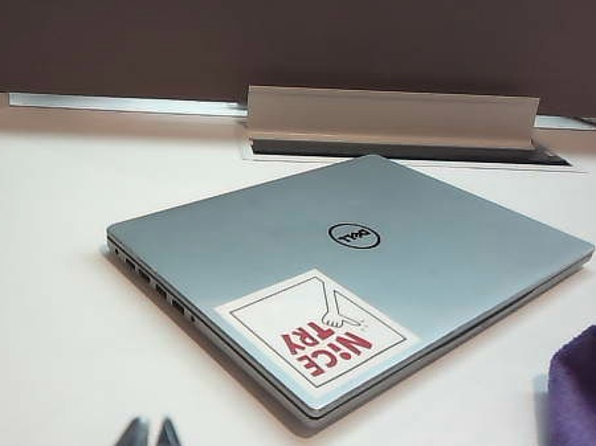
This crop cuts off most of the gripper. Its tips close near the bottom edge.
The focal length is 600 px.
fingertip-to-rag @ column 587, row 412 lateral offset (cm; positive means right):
20.8
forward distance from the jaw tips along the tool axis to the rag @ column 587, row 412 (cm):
16.4
